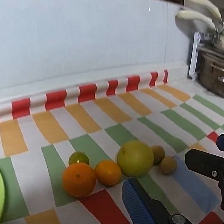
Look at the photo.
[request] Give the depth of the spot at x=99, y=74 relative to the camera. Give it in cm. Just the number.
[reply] 45.5
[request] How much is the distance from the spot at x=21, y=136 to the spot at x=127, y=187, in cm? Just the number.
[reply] 25.8
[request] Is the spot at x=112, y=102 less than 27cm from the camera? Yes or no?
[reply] No
